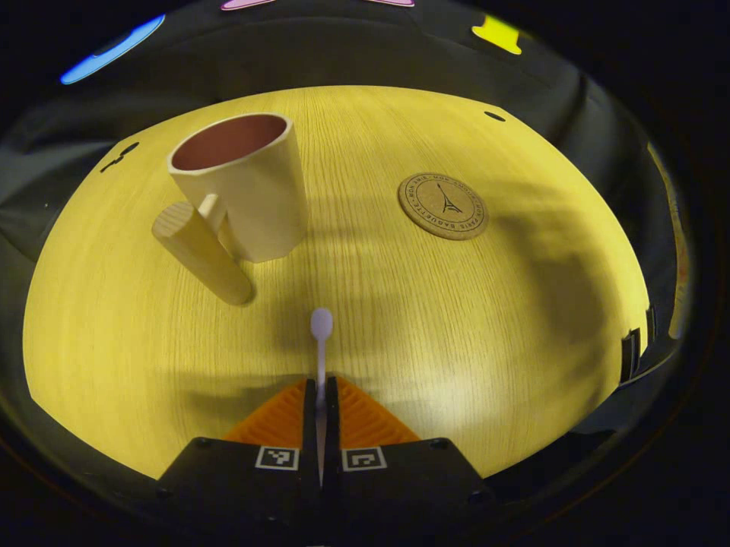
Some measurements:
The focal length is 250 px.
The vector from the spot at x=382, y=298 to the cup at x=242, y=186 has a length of 123 mm.
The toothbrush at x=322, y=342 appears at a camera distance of 151 mm.
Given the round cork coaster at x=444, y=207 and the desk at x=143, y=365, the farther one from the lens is the round cork coaster.
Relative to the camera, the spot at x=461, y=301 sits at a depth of 179 mm.
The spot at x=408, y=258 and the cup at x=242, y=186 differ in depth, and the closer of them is the cup at x=242, y=186.
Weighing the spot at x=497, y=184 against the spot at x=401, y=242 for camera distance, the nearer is the spot at x=401, y=242.
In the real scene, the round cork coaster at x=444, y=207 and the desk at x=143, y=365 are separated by 315 mm, point to point.
